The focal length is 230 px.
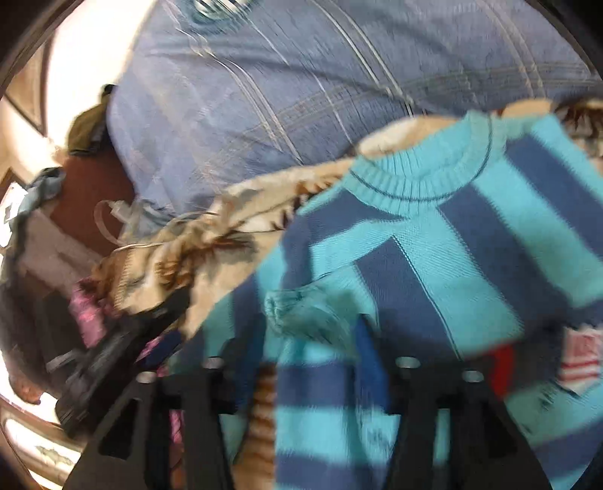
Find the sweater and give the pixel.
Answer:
(470, 256)

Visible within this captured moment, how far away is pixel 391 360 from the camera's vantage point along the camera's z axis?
7.8cm

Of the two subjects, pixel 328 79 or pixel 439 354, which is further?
pixel 328 79

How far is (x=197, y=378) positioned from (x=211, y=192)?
0.36 meters

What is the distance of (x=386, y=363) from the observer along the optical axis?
77 mm

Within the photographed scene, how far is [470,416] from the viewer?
0.145 ft

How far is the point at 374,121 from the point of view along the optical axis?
0.21 metres

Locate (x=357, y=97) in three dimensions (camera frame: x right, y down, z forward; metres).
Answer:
(0.056, -0.166, 0.196)

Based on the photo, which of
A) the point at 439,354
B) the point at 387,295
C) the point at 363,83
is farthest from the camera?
the point at 363,83

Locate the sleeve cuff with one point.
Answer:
(286, 305)

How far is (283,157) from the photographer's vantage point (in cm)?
28.4

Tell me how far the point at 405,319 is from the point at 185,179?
0.43m

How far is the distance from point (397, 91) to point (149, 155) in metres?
0.48

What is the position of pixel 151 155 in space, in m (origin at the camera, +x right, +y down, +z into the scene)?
(-0.333, -0.218, 0.385)

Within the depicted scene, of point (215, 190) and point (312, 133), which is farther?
point (215, 190)

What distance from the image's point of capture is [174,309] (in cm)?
13.4

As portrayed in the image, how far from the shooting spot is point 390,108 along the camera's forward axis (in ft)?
0.62

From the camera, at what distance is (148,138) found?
0.36 meters
